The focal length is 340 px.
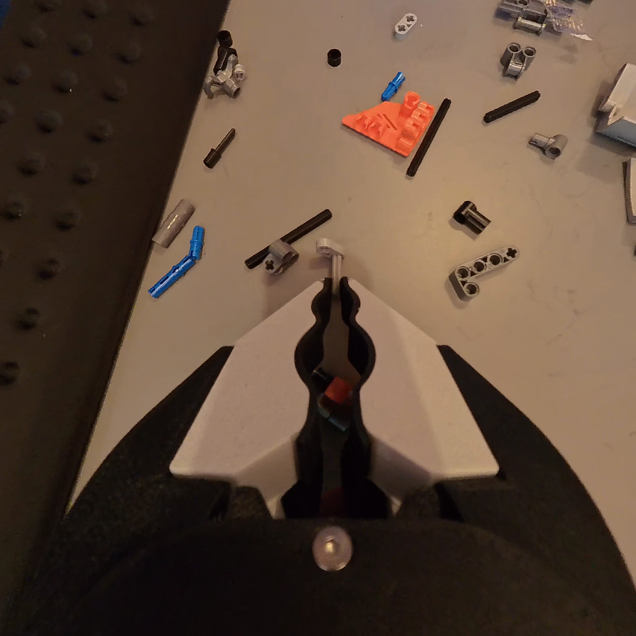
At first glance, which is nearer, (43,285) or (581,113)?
(43,285)

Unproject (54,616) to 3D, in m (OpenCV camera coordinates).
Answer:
(-0.035, 0.040, 0.048)

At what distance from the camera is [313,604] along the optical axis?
1.75 inches

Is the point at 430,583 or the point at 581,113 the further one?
the point at 581,113

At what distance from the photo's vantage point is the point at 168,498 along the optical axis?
0.061m

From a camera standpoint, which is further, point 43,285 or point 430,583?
point 43,285

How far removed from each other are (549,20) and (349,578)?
0.257 metres

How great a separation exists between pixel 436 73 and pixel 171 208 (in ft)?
0.512

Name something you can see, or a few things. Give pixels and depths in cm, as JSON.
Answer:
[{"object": "grey connector", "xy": [278, 256], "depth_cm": 14.8}, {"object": "orange triangular panel", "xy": [387, 124], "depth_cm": 17.0}, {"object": "black studded mat", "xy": [42, 129], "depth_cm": 15.8}]

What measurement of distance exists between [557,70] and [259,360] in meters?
0.219

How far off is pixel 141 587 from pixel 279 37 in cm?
23.7

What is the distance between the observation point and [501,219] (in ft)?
0.518

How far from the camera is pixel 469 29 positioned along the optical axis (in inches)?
7.12

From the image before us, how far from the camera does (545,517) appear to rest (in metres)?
0.055

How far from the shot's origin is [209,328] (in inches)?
6.16

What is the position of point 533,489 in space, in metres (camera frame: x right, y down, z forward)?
(0.039, 0.031, 0.059)

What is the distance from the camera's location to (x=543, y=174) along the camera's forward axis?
161mm

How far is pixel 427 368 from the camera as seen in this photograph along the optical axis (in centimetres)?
8.6
